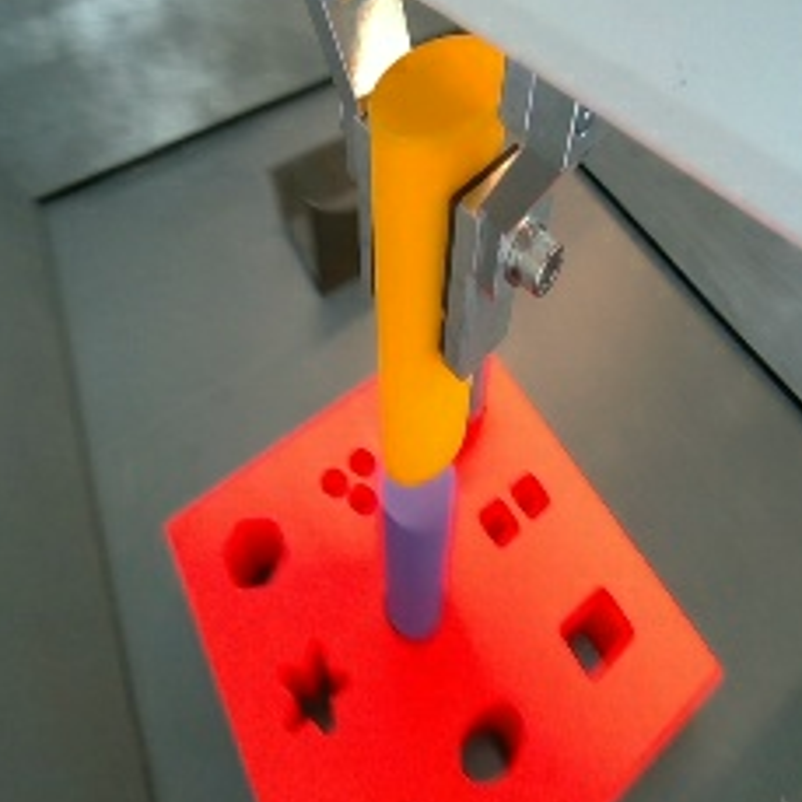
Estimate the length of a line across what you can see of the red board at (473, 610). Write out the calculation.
Actual size ≈ 22.8 cm
Opposite edges: (248, 772), (607, 515)
Apparent size = √((607 - 248)² + (772 - 515)²) = 442 px
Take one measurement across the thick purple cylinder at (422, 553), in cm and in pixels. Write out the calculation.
Actual size ≈ 2.6 cm
Opposite edges: (386, 553), (446, 553)
Apparent size = 446 - 386 = 60 px
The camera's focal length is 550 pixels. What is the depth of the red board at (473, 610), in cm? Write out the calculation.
Depth = focal length · actual size / apparent size = 550 · 22.8 / 442 = 28.4 cm
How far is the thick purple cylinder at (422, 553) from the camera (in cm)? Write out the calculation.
Depth = focal length · actual size / apparent size = 550 · 2.6 / 60 = 23.8 cm
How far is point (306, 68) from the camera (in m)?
0.611
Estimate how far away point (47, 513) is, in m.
0.358
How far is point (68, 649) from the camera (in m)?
0.320
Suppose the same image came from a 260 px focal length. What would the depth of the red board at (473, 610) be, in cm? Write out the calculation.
Depth = focal length · actual size / apparent size = 260 · 22.8 / 442 = 13.4 cm
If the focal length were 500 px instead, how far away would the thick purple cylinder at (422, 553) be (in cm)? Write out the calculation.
Depth = focal length · actual size / apparent size = 500 · 2.6 / 60 = 21.7 cm
